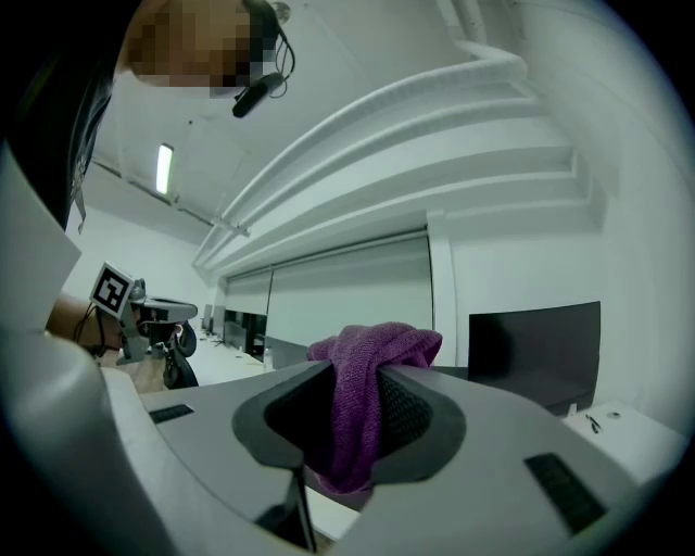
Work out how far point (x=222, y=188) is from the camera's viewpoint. 224.3cm
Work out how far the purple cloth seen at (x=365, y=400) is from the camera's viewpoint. 8.4cm
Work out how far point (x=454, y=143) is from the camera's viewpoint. 69.6cm
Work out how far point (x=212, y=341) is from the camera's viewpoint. 156.8cm
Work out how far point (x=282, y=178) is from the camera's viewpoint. 187.5cm
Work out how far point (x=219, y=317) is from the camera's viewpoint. 155.4cm
